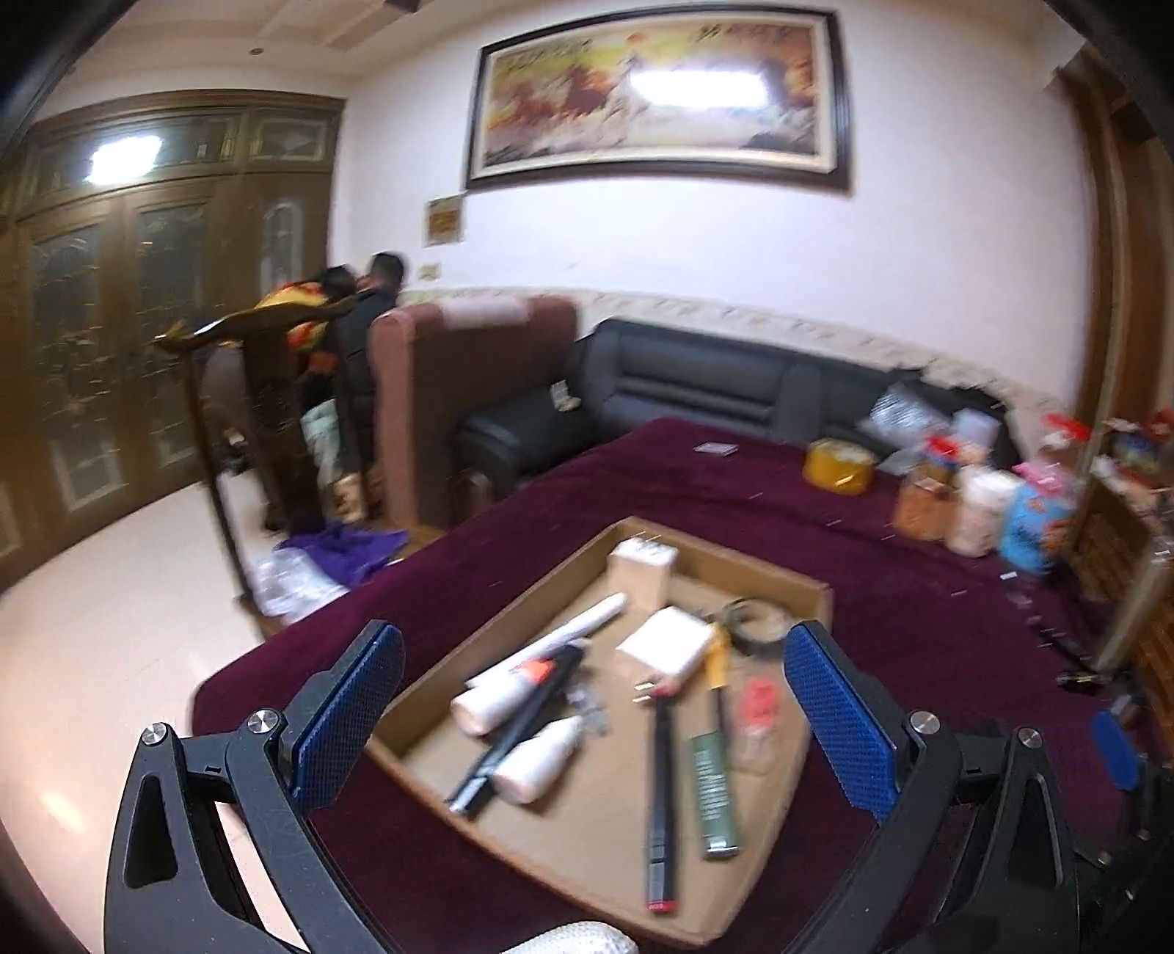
What distance is there between the green tube at column 714, row 793 and the white box at column 672, row 646, in inches?
4.3 inches.
Ignore everything else; how wide is the wooden block, in inches?
2.0 inches.
How far apart are the shallow cardboard tray at column 742, row 560 and the wooden block at column 643, row 569 in real space, point to point, in inches?
3.7 inches.
